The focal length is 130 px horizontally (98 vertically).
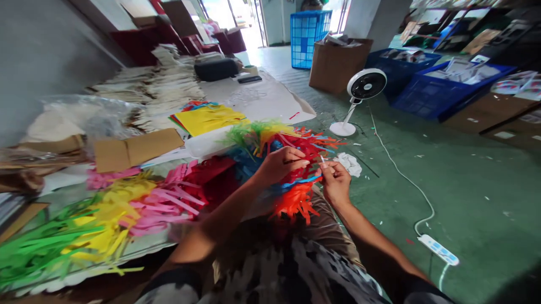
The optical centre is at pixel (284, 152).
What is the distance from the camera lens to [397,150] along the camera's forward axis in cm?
141.8

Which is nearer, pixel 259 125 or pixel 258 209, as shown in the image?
pixel 258 209

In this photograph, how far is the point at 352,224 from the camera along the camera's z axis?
0.952ft

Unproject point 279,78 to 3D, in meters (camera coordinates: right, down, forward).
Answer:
(-0.096, -1.887, 2.539)

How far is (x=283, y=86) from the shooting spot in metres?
0.807

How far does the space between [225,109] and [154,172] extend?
423 millimetres

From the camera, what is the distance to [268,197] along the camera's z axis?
33.6 cm

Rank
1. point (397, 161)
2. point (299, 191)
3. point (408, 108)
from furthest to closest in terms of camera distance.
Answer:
point (408, 108)
point (397, 161)
point (299, 191)

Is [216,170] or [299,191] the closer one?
[299,191]

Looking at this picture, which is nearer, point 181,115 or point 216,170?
point 216,170

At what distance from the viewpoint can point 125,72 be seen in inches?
34.85

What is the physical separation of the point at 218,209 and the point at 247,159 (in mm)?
199

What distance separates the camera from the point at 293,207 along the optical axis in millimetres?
335

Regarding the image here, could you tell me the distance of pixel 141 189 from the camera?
370 mm

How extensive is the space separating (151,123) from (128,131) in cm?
10.5

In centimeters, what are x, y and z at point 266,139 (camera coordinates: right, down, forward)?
(-5.8, -5.8, 42.4)

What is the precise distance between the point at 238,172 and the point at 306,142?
0.240 meters

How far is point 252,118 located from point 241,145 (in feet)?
0.851

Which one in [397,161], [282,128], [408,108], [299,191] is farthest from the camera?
[408,108]

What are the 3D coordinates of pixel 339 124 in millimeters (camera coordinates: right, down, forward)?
(683, -454, 1633)

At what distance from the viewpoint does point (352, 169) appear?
0.397 m

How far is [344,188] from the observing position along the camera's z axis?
308 mm

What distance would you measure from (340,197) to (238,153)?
334 millimetres
